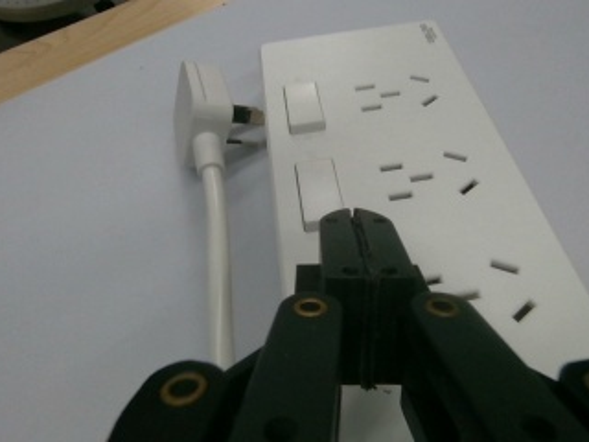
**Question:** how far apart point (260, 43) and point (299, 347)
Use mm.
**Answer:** 210 mm

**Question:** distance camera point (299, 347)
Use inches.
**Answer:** 2.4 in

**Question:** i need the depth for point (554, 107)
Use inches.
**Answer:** 7.1 in

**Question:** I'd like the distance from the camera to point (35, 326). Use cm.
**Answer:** 14.9 cm

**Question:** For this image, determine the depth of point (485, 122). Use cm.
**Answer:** 14.7 cm

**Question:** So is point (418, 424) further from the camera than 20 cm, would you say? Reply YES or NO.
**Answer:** NO

